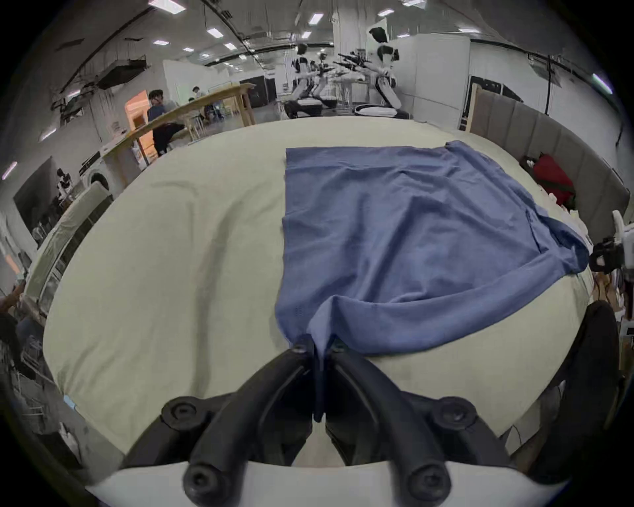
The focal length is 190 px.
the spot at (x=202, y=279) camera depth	17.7 cm
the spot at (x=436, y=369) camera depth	12.1 cm
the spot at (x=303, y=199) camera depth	26.2 cm
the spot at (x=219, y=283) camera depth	17.4 cm
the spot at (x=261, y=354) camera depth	13.1 cm
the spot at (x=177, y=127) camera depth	176.7 cm
